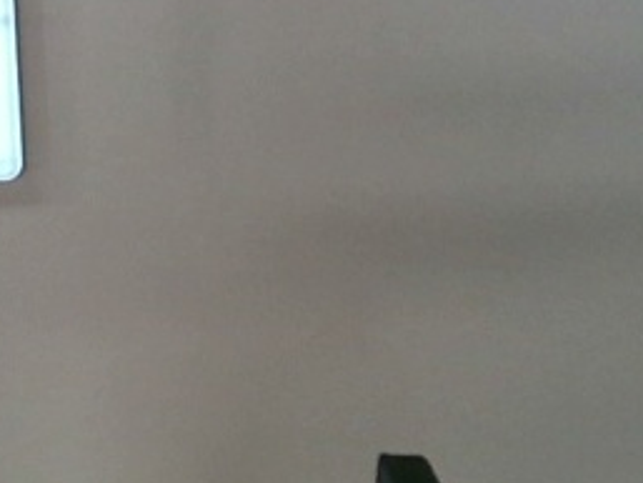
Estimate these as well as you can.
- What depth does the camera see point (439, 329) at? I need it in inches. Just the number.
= 27.3
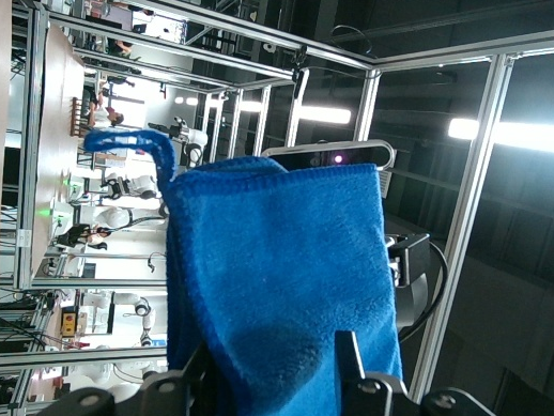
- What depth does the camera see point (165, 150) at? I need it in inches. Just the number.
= 5.7
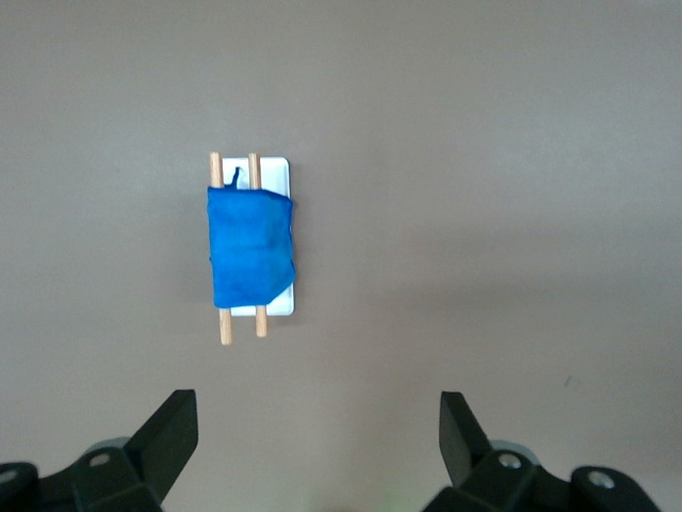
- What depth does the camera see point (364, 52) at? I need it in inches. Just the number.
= 23.7
